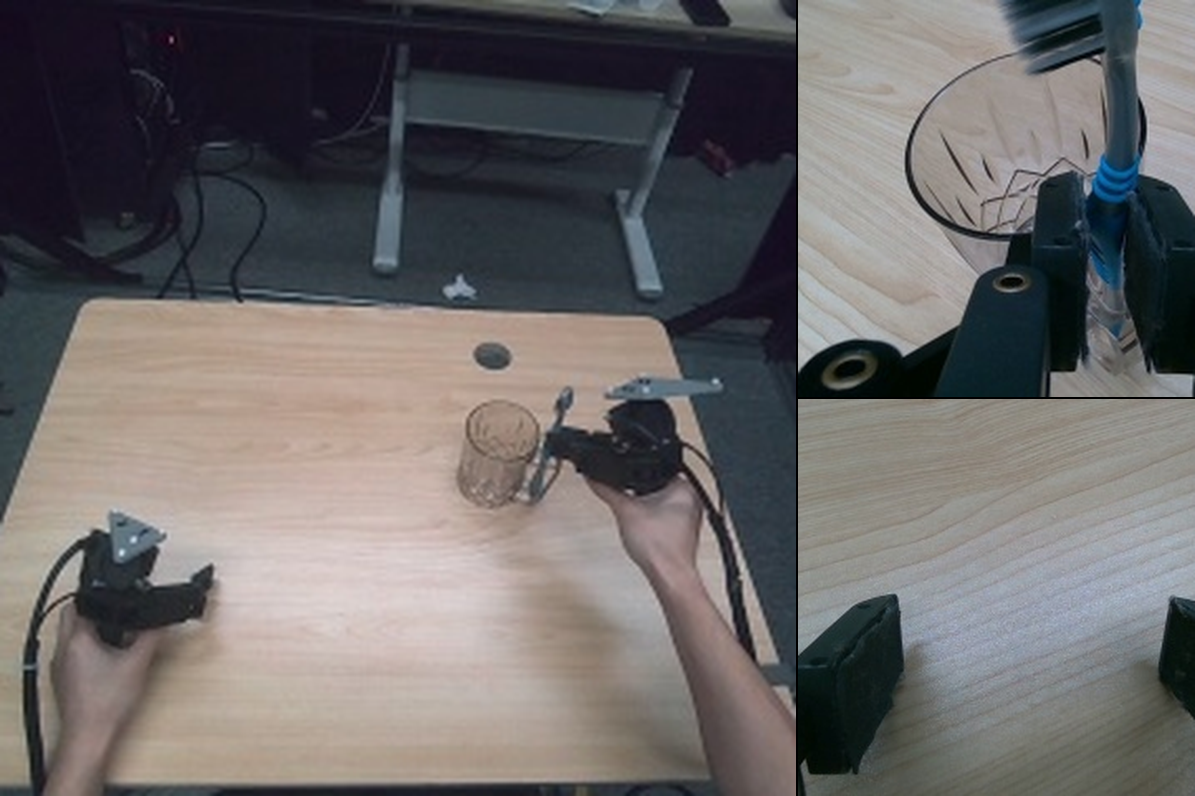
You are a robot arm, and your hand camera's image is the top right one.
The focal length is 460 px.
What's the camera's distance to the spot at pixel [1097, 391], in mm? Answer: Around 189 mm.
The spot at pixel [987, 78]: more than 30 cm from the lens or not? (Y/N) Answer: N.
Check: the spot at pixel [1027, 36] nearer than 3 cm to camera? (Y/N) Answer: N.
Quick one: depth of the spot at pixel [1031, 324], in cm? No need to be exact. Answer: Maybe 6 cm.
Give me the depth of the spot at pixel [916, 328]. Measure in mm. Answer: The depth is 229 mm.
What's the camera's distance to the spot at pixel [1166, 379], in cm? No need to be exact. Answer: It's about 18 cm away.
